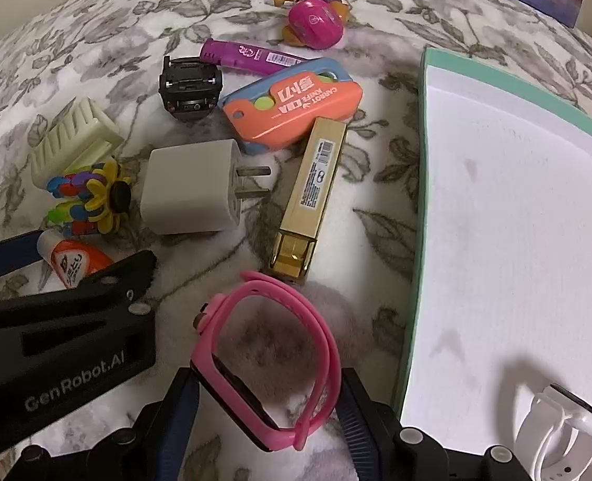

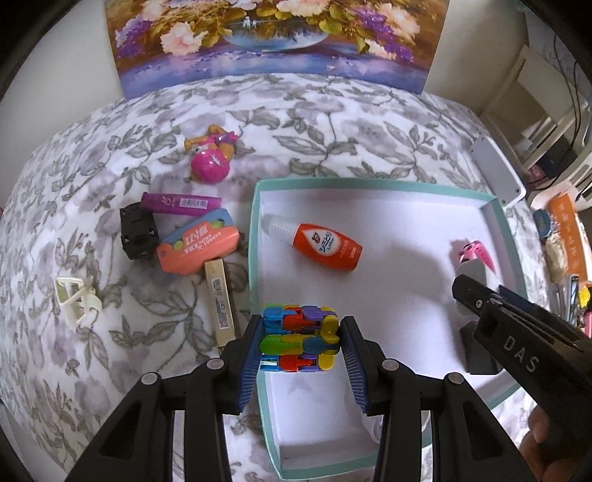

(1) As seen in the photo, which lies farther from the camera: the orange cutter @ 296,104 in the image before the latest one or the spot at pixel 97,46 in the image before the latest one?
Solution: spot at pixel 97,46 in the image before the latest one
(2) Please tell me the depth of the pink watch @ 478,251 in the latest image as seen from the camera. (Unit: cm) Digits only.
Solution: 19.3
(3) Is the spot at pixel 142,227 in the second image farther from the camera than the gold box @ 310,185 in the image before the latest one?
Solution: Yes.
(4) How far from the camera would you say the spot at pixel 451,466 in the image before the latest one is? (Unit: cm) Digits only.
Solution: 6.1
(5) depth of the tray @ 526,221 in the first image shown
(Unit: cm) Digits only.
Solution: 14.2
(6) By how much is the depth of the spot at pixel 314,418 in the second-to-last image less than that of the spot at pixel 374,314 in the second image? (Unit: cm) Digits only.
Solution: 7.6
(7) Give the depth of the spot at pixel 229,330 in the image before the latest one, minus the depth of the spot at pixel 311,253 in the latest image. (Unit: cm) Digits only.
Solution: -3.6
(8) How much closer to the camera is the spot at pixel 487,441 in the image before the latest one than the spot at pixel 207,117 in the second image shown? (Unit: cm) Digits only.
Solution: 11.4
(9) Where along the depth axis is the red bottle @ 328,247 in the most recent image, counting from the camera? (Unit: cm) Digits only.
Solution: 16.6
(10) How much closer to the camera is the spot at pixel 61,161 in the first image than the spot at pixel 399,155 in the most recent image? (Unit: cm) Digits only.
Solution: 10.6
